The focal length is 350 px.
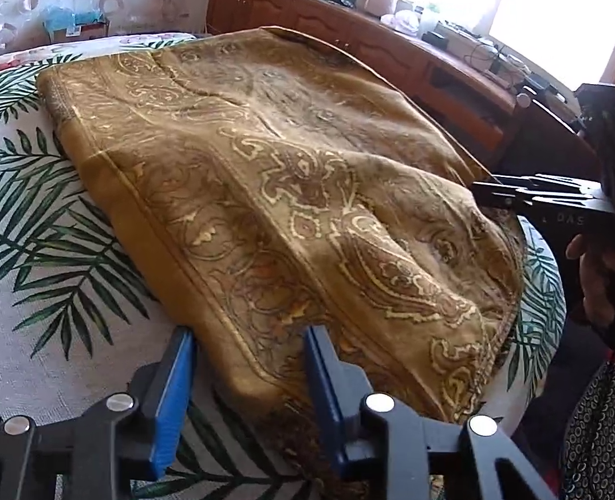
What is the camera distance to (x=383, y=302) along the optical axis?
5.34 inches

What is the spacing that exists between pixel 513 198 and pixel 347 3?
63.97 inches

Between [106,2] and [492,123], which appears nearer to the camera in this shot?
[492,123]

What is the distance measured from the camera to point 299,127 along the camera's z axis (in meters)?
0.230

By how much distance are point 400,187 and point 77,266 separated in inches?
6.68

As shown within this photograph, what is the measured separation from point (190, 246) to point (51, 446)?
0.092 metres

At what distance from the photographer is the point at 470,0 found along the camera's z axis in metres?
1.230

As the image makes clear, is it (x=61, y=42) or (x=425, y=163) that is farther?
(x=61, y=42)

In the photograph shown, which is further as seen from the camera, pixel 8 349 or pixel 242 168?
pixel 242 168

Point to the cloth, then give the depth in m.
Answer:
[287, 188], 0.160 m

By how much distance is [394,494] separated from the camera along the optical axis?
0.052 m

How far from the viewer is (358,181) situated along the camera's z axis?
184mm

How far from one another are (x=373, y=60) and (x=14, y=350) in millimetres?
1434

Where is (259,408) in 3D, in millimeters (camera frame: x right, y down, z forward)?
(-15, 53, 109)

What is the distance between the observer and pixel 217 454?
10.2 cm

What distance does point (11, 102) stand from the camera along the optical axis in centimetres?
19.0

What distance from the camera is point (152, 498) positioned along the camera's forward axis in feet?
0.276

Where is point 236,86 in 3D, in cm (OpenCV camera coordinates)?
(-5.1, -12.5, 24.7)
